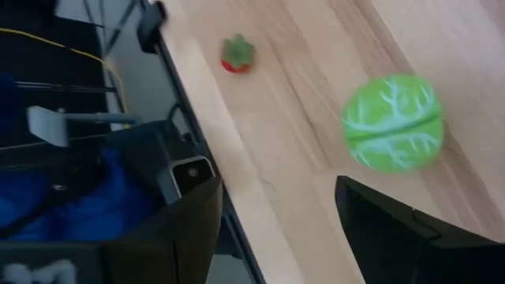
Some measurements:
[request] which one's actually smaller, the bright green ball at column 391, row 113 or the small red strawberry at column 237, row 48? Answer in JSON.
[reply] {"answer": "small red strawberry"}
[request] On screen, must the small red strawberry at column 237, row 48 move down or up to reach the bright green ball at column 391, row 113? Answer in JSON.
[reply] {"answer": "down"}
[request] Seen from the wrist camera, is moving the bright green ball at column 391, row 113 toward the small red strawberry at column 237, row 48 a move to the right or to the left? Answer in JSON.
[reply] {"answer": "left"}
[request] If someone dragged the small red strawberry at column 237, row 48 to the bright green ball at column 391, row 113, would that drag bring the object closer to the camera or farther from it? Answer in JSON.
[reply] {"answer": "closer"}
